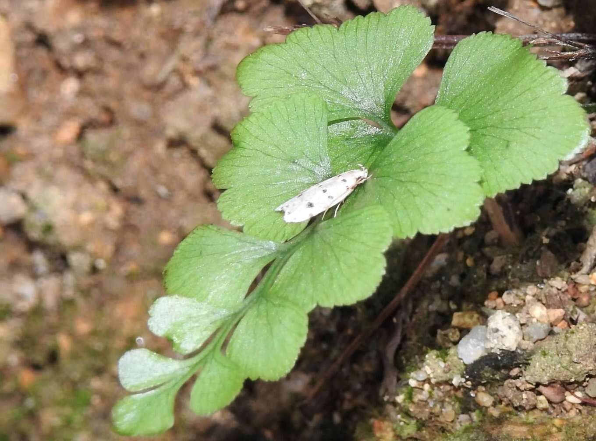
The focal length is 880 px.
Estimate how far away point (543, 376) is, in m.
0.10
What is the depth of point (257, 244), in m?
0.10
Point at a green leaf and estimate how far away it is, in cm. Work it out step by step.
Pixel: (342, 63)
Endpoints: (240, 84), (431, 45)
Span in the image = √((431 - 240)² + (84 - 45)²) = 195 px
Actual span ≈ 2.2 cm
Depth = focal length × actual span / span in the image = 880 × 2.2 / 195 = 9.9 cm
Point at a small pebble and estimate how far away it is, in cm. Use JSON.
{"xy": [503, 331], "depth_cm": 10.4}
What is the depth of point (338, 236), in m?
0.09
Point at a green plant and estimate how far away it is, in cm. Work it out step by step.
Pixel: (316, 145)
Endpoints: (112, 414), (513, 39)
Span in the image = √((513 - 112)² + (414 - 39)²) = 549 px
Actual span ≈ 6.2 cm
Depth = focal length × actual span / span in the image = 880 × 6.2 / 549 = 9.9 cm
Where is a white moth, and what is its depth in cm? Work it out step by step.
Pixel: (322, 195)
Endpoints: (284, 216), (367, 171)
Span in the image = √((367 - 284)² + (216 - 171)²) = 94 px
Actual span ≈ 1.1 cm
Depth = focal length × actual span / span in the image = 880 × 1.1 / 94 = 10.3 cm
